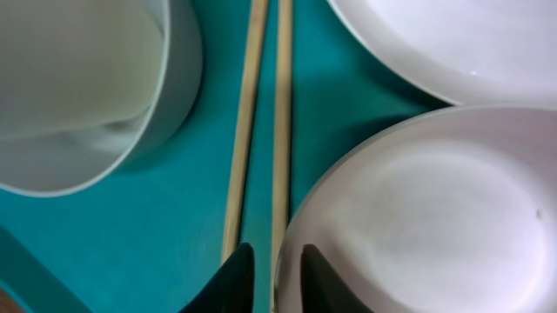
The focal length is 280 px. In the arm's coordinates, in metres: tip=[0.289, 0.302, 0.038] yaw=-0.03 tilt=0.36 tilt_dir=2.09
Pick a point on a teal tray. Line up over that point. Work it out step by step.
Teal tray: pixel (117, 243)
Going straight down, the gripper lands at: (286, 232)
Gap right in the picture ~ -0.101 m
Gap up in the picture ~ -0.024 m
Picture right, in the arm's axes = (cos(yaw), sin(yaw)) = (cos(-0.03), sin(-0.03)) = (1.000, -0.030)
Picture up, in the arm's axes = (-sin(yaw), cos(yaw)) = (0.030, 1.000)
Move = gap right * picture right + gap up * picture up = -0.101 * (1.000, -0.030) + (-0.024) * (0.030, 1.000) = (-0.102, -0.021) m
Goal = tip + move = (0.289, 0.302) + (-0.102, -0.021) = (0.187, 0.281) m
Distance to move = sqrt((-0.102)**2 + (-0.021)**2) = 0.104 m
Already lined up (within 0.02 m)? 0.104 >= 0.02, so no
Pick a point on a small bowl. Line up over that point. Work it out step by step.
Small bowl: pixel (53, 164)
Going straight down, the gripper lands at: (286, 232)
Gap right in the picture ~ -0.099 m
Gap up in the picture ~ 0.027 m
Picture right, in the arm's axes = (cos(yaw), sin(yaw)) = (cos(-0.03), sin(-0.03)) = (1.000, -0.030)
Picture up, in the arm's axes = (-sin(yaw), cos(yaw)) = (0.030, 1.000)
Move = gap right * picture right + gap up * picture up = -0.099 * (1.000, -0.030) + 0.027 * (0.030, 1.000) = (-0.098, 0.030) m
Goal = tip + move = (0.289, 0.302) + (-0.098, 0.030) = (0.191, 0.332) m
Distance to move = sqrt((-0.098)**2 + 0.030**2) = 0.102 m
Already lined up (within 0.02 m)? 0.102 >= 0.02, so no
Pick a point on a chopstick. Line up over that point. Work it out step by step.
Chopstick: pixel (259, 16)
Going straight down, the gripper lands at: (286, 232)
Gap right in the picture ~ -0.015 m
Gap up in the picture ~ 0.093 m
Picture right, in the arm's axes = (cos(yaw), sin(yaw)) = (cos(-0.03), sin(-0.03)) = (1.000, -0.030)
Picture up, in the arm's axes = (-sin(yaw), cos(yaw)) = (0.030, 1.000)
Move = gap right * picture right + gap up * picture up = -0.015 * (1.000, -0.030) + 0.093 * (0.030, 1.000) = (-0.012, 0.093) m
Goal = tip + move = (0.289, 0.302) + (-0.012, 0.093) = (0.277, 0.395) m
Distance to move = sqrt((-0.012)**2 + 0.093**2) = 0.094 m
Already lined up (within 0.02 m)? 0.094 >= 0.02, so no
